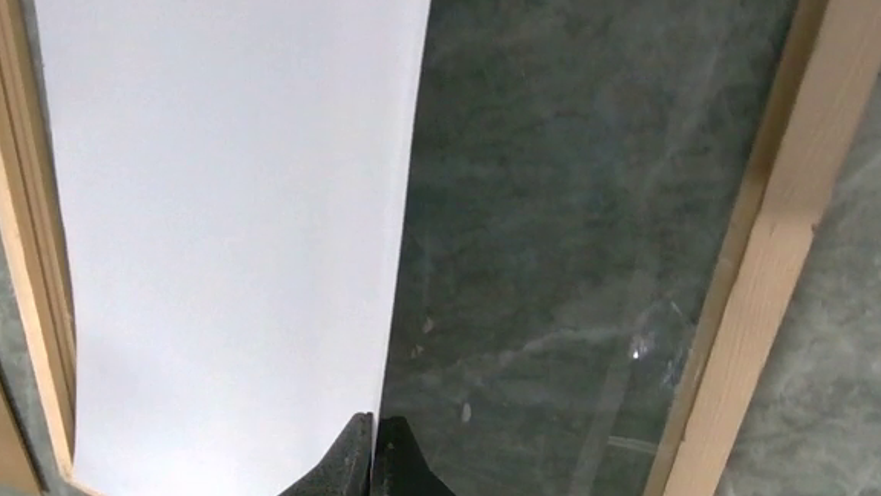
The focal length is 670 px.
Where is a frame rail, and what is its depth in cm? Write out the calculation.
Position in the image: (771, 241)
Endpoints: (729, 231), (804, 260)
Size in the image = sqrt((804 - 729)**2 + (260 - 231)**2) = 80 px
True size ~ 2.3 cm
Distance = focal length * true size / size in the image = 670 * 2.3 / 80 = 19.3 cm
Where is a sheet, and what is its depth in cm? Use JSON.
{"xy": [236, 227], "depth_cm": 27.9}
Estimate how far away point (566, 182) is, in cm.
21.2
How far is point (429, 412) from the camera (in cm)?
27.7
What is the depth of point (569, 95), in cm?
20.0
